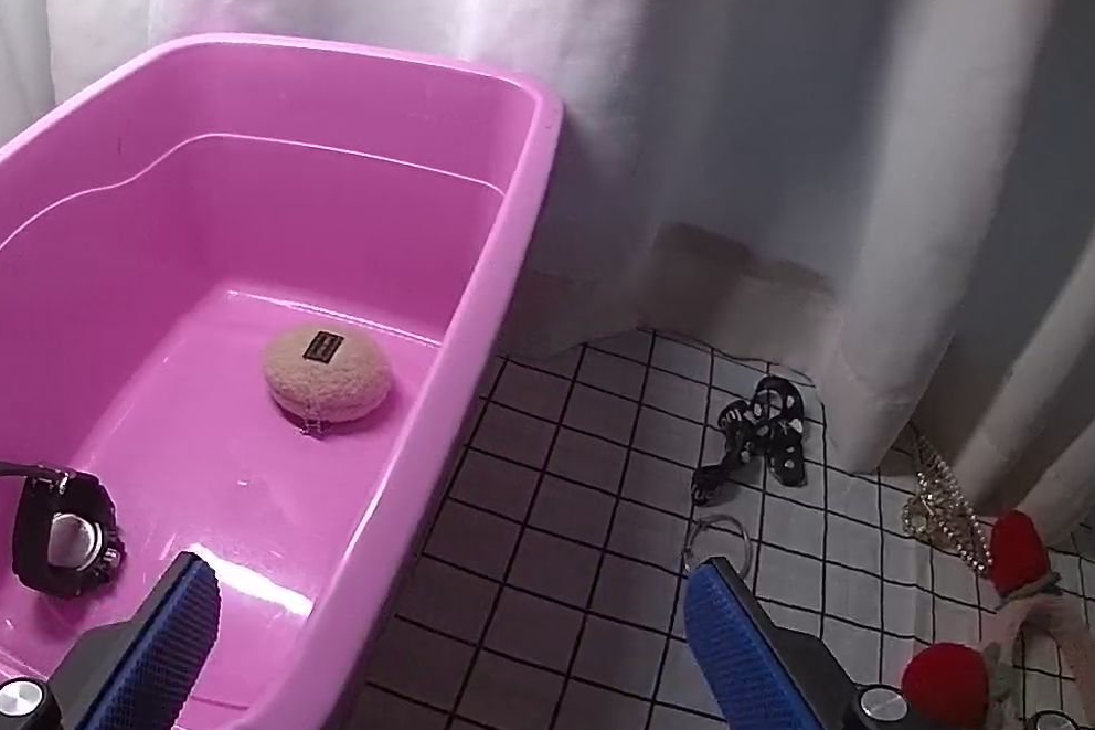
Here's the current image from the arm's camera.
Prompt: The pink tub at (498, 261): which way does the black watch have to move to get there, right or left?
Response: right

Prompt: In the wrist camera's frame, what's the left/right, up/down and forward/back translation from the beige puff at (327, 366) to the pink tub at (498, 261)? (in metres) Count right and down and forward as positive.
Response: [0.085, -0.031, -0.153]

Prompt: Picture-wise, is the black watch up or down from the beige puff?
Response: down

Prompt: Based on the image, is the beige puff less than 0.17 m across? Yes or no?
Response: yes

